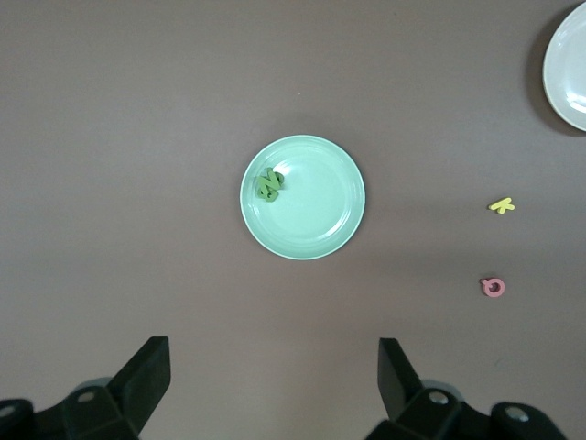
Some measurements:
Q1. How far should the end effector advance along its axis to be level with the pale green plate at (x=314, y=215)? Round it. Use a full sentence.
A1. The along-axis distance from the fingertips to the pale green plate at (x=314, y=215) works out to 43 centimetres.

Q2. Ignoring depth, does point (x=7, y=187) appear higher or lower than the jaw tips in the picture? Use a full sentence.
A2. In the picture, point (x=7, y=187) appears higher than the jaw tips.

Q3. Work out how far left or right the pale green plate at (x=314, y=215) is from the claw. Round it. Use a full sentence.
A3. Laterally, the pale green plate at (x=314, y=215) lies away from the gripper tips by 4 centimetres right.

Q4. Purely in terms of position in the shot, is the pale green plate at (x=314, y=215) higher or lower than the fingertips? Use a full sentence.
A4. In the shot, the pale green plate at (x=314, y=215) appears higher than the fingertips.

